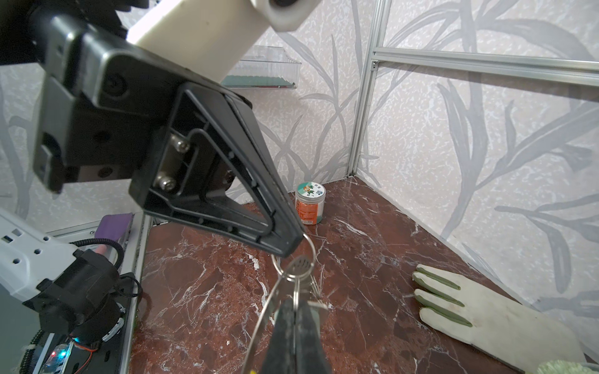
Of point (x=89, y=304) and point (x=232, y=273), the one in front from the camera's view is point (x=89, y=304).
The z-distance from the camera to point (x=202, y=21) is 9.8 cm.
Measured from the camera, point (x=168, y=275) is 46.4 cm away.
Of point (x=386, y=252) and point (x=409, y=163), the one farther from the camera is point (x=409, y=163).
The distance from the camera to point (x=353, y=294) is 43.8 cm.
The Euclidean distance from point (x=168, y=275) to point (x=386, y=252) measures 51.2 cm.
